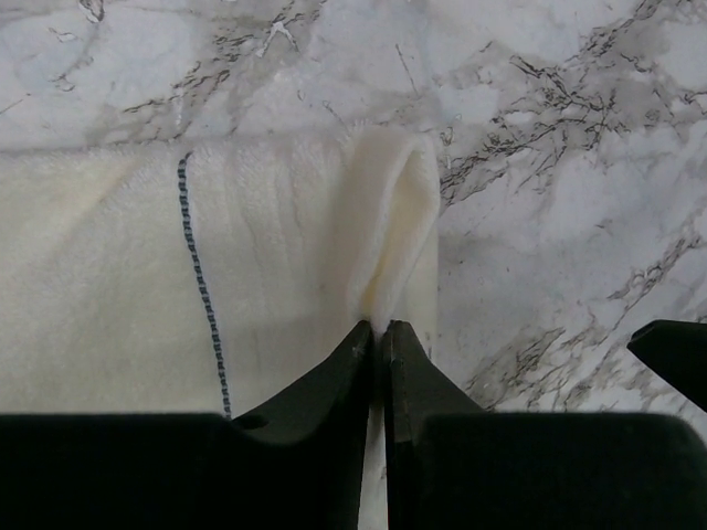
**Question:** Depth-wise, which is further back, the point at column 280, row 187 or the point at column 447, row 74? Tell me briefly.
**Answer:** I'd go with the point at column 447, row 74.

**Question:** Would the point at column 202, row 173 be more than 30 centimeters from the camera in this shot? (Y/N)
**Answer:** N

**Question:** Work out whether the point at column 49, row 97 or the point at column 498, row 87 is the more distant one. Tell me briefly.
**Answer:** The point at column 498, row 87.

